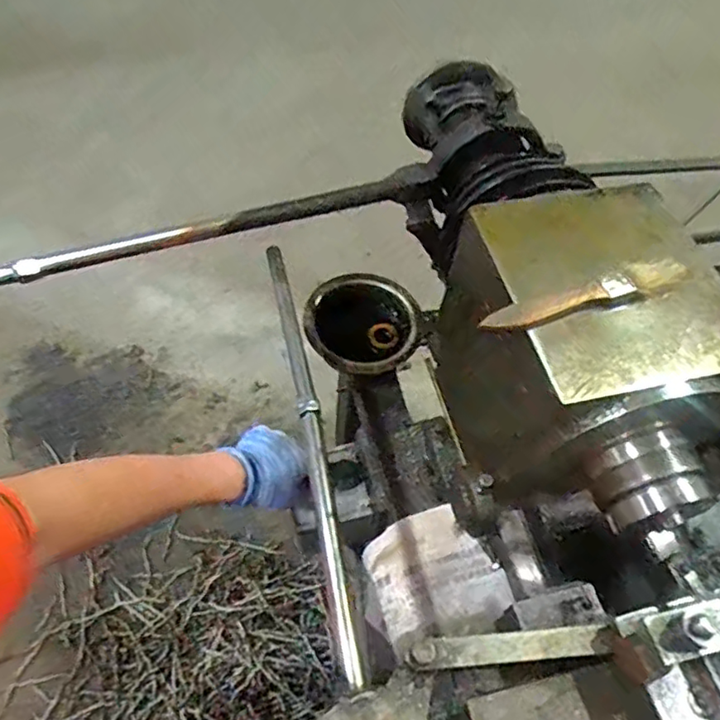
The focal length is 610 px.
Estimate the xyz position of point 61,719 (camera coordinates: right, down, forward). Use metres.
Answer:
(-0.546, 0.658, 1.114)

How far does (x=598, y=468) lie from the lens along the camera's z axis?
41.6cm

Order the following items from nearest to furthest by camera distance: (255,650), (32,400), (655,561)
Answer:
(655,561) < (255,650) < (32,400)

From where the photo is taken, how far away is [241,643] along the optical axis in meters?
1.129

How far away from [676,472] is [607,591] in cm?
13.1

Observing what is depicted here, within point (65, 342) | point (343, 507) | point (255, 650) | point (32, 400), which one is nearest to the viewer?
point (343, 507)

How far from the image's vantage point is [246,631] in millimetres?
1151

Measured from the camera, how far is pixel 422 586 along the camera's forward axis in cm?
59.1

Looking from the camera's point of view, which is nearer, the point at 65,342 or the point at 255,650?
the point at 255,650

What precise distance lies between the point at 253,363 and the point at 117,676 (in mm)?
754

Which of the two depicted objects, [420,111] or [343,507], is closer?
[420,111]

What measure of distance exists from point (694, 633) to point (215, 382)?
124.3cm

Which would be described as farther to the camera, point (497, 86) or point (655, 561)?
point (497, 86)

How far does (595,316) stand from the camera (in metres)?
0.401

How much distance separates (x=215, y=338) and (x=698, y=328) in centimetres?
133.0

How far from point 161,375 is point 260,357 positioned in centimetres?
25.0

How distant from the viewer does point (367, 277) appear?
0.734 meters

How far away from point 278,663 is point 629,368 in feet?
3.146

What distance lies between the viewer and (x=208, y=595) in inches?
48.75

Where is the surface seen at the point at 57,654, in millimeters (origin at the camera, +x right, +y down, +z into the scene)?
(-578, 562, 1162)

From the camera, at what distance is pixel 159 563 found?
1.278 metres

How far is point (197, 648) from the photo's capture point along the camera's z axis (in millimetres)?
1150

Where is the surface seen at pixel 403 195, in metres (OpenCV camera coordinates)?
(0.042, -0.158, 0.584)
